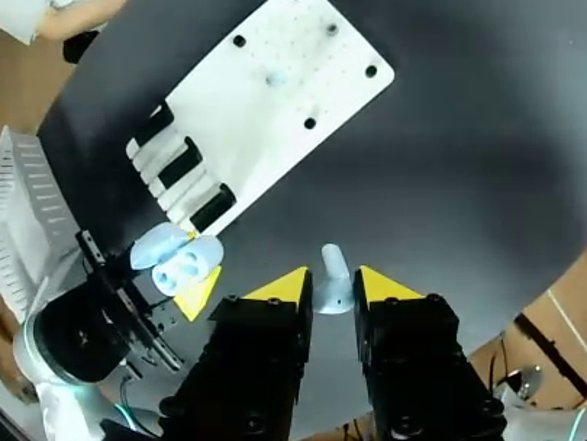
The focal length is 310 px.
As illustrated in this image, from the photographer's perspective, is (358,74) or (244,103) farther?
(244,103)

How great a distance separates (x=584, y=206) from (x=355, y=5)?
38.3cm

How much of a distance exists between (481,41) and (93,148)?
0.521 m

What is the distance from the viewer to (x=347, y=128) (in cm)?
29.6

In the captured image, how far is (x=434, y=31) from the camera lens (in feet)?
0.827

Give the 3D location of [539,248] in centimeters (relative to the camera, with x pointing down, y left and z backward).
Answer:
(5.1, -29.3, -28.6)

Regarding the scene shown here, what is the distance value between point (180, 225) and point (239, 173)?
102 mm

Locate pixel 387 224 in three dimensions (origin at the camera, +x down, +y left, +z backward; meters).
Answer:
(0.005, -0.098, -0.312)

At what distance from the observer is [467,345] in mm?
334

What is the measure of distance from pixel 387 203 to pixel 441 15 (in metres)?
0.217

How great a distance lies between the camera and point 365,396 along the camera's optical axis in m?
0.377

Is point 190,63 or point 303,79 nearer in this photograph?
point 303,79

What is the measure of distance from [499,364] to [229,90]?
61.29 inches

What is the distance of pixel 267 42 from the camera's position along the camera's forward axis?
28.3 cm

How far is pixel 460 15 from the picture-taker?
24.0cm

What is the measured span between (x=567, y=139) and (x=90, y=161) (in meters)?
0.637

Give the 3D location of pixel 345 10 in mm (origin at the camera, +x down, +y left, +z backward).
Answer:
(-219, -49, -265)

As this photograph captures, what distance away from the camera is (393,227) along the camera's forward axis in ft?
1.024

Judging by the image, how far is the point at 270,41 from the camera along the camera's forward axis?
282 mm

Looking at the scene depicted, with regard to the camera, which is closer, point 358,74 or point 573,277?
point 358,74

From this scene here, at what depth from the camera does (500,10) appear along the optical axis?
22.7 centimetres
